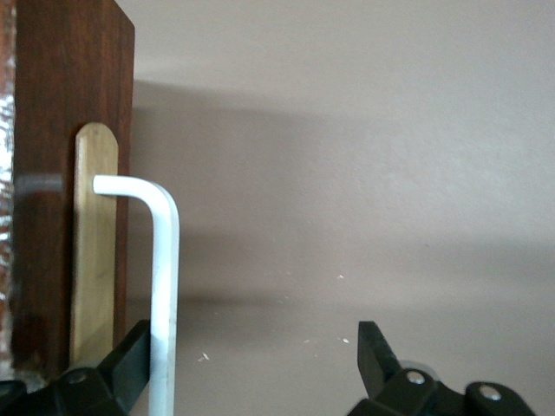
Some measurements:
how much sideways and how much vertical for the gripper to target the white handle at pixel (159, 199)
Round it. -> 1 inch left / 3 inches up
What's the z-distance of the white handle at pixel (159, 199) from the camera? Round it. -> about 5 inches
